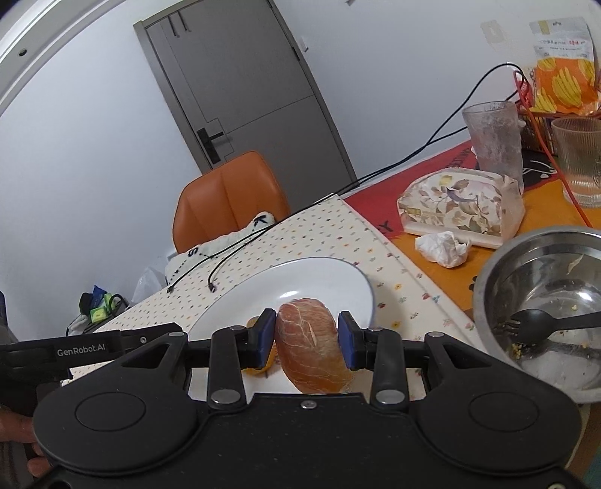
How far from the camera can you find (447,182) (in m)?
0.268

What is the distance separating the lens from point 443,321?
203mm

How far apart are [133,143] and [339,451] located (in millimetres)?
1904

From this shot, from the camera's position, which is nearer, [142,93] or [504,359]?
[504,359]

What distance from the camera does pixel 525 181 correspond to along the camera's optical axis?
318mm

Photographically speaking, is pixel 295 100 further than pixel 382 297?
Yes

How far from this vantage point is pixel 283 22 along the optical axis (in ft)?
4.440

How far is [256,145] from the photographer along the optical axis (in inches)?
63.95

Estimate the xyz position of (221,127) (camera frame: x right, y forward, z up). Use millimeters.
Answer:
(-533, 1532, 735)

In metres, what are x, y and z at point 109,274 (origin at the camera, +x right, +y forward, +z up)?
(-1.443, 1.645, -0.185)

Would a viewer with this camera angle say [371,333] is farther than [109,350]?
No

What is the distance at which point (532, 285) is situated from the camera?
0.521 ft

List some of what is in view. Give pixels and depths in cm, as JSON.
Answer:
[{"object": "peeled citrus", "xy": [312, 342], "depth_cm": 12.0}]

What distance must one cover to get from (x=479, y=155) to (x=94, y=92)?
2062mm

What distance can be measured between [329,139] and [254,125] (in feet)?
1.606

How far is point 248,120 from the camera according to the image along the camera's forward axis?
1555mm

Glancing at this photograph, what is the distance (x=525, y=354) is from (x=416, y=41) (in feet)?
2.864

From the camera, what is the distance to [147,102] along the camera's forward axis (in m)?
1.353
